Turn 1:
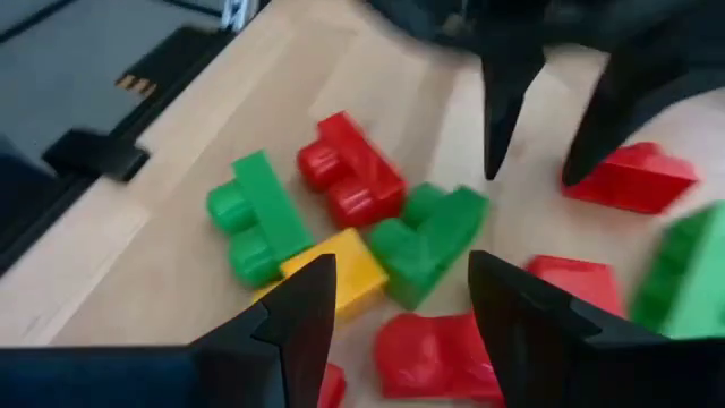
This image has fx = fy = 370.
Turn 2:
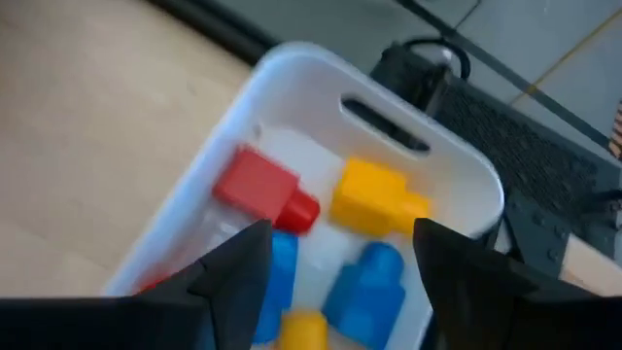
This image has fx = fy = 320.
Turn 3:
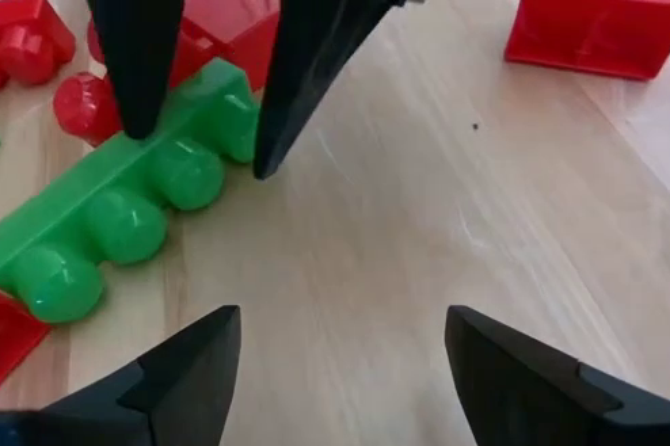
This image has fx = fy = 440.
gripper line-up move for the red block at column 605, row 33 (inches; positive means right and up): +4.7, +3.0
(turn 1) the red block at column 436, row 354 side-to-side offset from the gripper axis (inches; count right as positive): +0.7
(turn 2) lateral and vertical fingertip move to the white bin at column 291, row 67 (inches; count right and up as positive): -0.9, +2.0
